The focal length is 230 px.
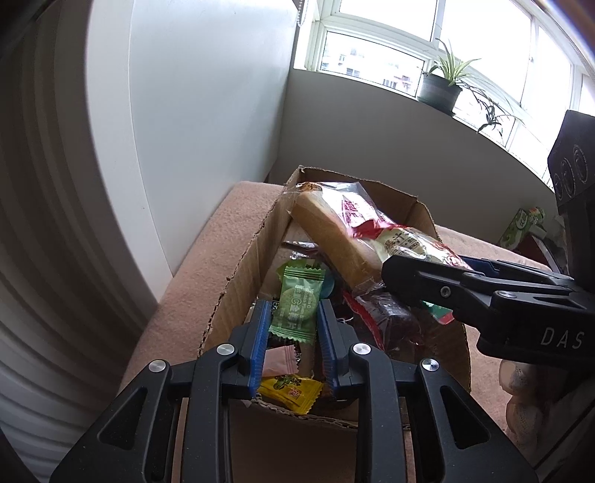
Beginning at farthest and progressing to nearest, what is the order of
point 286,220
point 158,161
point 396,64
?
point 396,64 → point 286,220 → point 158,161

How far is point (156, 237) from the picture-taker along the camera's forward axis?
16.3 cm

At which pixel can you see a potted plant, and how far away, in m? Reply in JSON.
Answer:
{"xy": [443, 87], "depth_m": 0.470}

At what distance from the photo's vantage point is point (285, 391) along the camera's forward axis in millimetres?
124

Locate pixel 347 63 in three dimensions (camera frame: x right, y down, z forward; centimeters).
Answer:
(32.8, -110.5, 102.4)

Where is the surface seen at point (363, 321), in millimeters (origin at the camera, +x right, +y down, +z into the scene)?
(49, 53, 150)

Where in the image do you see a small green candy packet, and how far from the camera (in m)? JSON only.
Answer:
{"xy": [299, 299], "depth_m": 0.120}

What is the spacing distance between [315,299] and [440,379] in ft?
0.250

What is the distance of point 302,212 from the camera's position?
196 mm

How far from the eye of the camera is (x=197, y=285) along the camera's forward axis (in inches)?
7.85

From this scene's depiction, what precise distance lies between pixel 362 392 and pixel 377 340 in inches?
3.33

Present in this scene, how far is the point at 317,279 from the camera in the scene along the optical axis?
0.129 m

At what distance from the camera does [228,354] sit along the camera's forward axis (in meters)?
0.074

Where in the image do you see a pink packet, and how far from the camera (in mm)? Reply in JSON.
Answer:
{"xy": [279, 362], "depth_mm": 141}

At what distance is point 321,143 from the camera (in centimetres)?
67.5

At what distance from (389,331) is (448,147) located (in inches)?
29.65

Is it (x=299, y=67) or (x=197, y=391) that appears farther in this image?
(x=299, y=67)

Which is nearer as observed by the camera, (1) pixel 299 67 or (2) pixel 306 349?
(2) pixel 306 349

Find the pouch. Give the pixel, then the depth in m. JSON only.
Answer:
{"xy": [405, 242], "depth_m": 0.131}

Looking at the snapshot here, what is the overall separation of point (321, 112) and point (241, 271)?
0.635 m

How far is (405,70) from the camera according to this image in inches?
37.83

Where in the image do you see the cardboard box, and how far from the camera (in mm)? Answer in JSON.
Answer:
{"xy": [238, 275], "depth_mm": 143}

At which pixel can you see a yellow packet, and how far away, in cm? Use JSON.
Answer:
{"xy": [290, 388], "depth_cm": 12.6}
